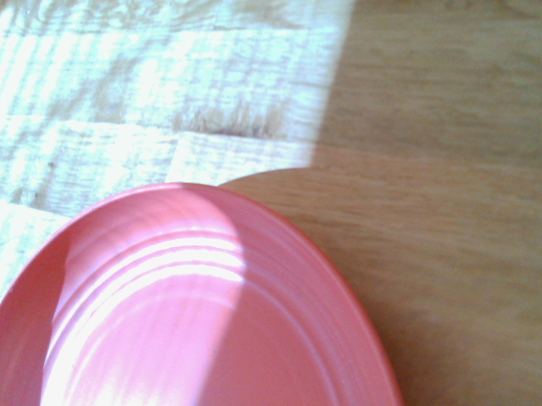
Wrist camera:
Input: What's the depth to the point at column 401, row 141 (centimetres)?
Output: about 18.3 centimetres
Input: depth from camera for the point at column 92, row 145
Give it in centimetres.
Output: about 25.8 centimetres
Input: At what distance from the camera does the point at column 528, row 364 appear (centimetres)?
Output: about 14.8 centimetres
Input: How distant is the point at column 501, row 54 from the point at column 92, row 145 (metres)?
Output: about 0.188 metres
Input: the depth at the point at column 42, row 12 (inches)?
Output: about 12.1 inches
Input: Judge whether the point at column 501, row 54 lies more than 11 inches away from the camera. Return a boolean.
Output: false
